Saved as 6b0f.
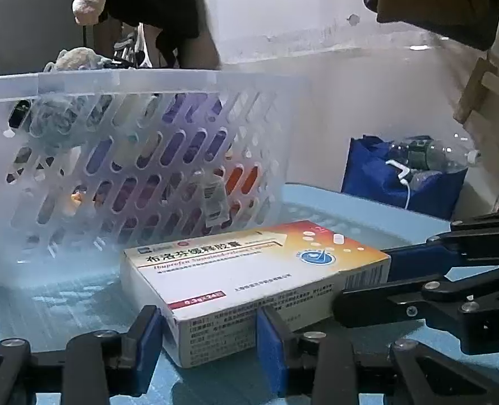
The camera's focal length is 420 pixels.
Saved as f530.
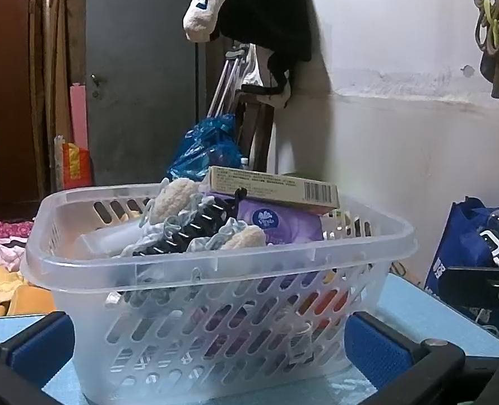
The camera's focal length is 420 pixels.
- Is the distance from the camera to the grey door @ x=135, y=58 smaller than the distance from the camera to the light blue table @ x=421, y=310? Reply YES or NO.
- NO.
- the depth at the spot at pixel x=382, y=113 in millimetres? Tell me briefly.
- Around 1143 mm.
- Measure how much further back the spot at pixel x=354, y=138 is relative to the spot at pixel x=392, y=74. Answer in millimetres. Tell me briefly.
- By about 198 mm.
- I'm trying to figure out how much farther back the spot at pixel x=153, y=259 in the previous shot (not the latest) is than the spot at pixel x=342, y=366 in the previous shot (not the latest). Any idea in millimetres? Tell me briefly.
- Around 103 mm deeper.
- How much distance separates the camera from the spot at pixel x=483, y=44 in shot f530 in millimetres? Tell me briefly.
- Roughly 625 mm from the viewpoint.
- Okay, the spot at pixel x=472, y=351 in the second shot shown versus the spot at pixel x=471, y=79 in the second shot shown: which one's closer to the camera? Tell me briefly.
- Closer: the spot at pixel x=472, y=351 in the second shot shown
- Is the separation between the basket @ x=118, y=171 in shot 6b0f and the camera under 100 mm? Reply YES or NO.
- NO.
